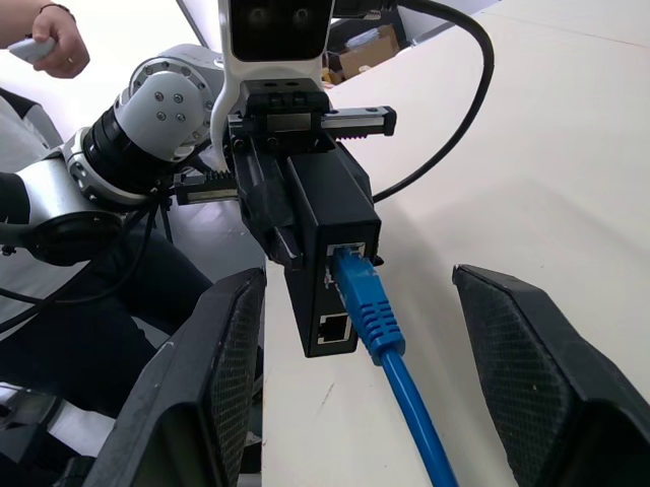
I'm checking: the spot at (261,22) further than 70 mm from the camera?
Yes.
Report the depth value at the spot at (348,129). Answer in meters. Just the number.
0.172
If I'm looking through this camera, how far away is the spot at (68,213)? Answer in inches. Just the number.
10.4
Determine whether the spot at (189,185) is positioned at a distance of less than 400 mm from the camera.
Yes.
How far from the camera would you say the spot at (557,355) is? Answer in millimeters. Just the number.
63
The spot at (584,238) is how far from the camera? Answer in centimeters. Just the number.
22.9
